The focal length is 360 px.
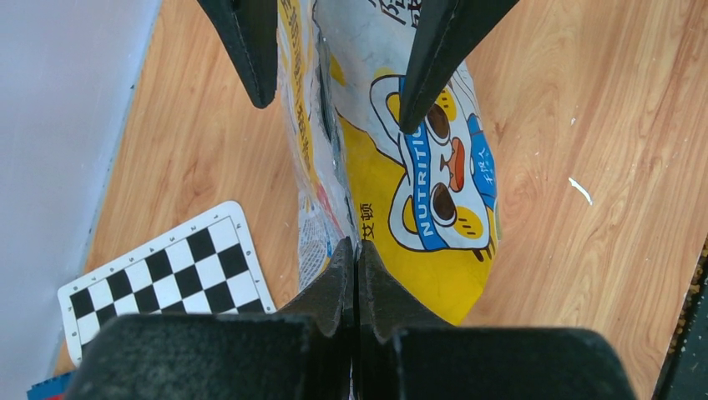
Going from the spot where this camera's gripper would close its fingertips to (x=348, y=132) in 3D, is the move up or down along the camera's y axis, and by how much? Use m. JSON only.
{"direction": "up", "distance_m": 0.050}

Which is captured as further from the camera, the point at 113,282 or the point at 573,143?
the point at 113,282

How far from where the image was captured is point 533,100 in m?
0.376

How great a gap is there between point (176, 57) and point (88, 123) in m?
0.153

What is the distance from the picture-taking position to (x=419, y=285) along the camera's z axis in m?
0.179

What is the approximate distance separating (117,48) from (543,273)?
0.619 m

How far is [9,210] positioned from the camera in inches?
17.52

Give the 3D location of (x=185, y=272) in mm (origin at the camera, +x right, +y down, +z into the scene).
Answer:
(-234, 92, 479)

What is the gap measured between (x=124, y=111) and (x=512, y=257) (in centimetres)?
56.3

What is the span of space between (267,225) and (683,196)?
437 mm

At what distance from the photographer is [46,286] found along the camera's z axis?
1.685 feet

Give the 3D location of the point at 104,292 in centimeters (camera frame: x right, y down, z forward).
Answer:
(-36.9, 12.9, 51.4)

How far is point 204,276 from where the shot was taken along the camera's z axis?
18.55 inches

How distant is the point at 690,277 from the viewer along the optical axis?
13.02 inches

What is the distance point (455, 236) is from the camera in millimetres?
202

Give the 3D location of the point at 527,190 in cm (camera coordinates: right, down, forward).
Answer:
(17.3, -1.4, 37.4)

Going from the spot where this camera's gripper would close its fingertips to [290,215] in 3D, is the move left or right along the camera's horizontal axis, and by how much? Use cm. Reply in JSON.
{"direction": "left", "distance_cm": 8.5}

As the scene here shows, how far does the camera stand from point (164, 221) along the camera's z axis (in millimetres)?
495

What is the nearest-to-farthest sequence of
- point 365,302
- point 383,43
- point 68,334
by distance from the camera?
point 365,302, point 383,43, point 68,334

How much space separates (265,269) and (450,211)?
306mm

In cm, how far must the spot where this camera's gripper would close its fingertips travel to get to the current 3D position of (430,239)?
5.5

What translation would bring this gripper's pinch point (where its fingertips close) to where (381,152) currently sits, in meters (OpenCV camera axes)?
(0.012, -0.042, 0.027)

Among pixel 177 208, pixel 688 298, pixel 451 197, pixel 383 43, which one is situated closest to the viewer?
pixel 383 43

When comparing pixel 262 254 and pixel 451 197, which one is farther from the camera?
pixel 262 254

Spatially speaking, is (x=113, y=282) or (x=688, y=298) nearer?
(x=688, y=298)

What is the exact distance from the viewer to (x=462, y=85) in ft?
0.830

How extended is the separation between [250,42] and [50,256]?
589 mm
